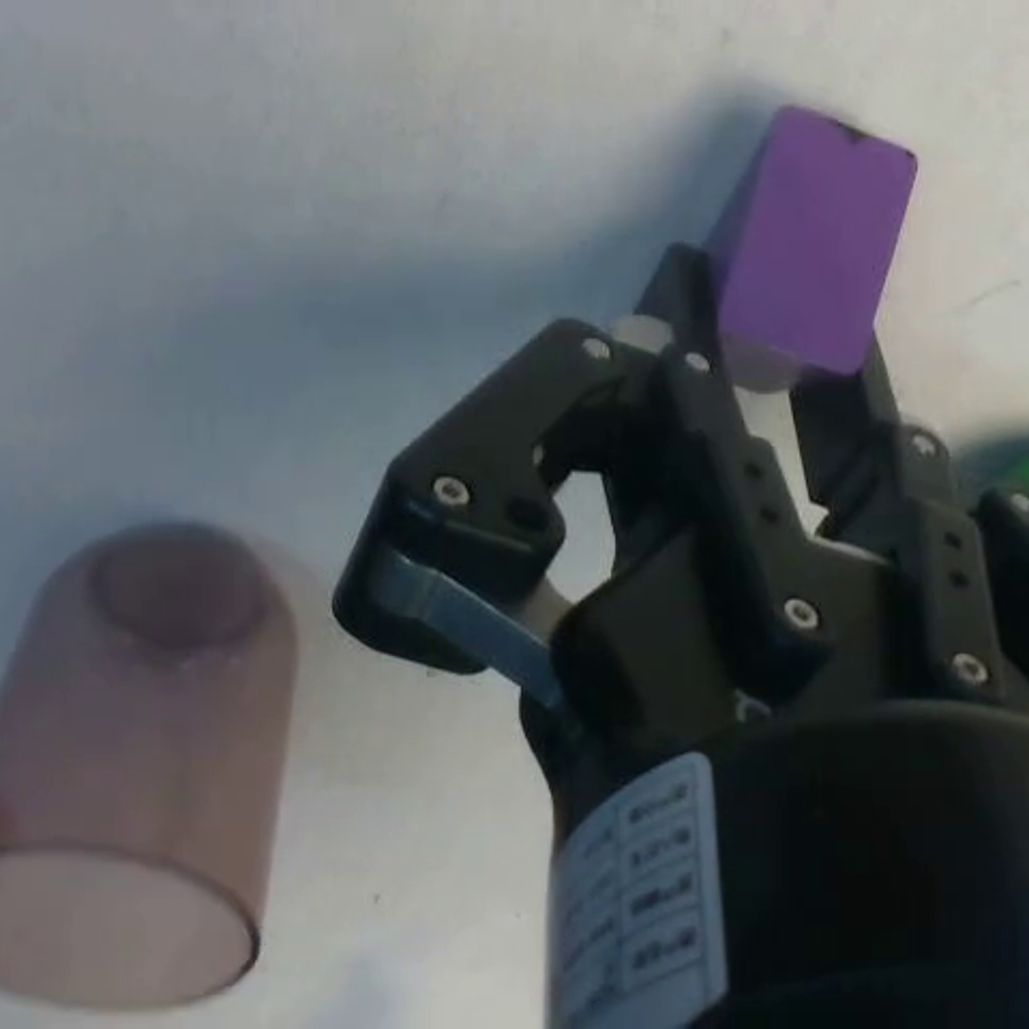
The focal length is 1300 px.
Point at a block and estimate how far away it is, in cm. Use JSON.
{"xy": [813, 251], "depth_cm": 23.6}
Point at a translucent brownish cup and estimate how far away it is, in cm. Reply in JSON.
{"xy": [125, 772], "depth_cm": 26.0}
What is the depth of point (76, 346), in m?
0.284
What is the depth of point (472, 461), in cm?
16.1
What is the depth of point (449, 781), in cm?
39.8
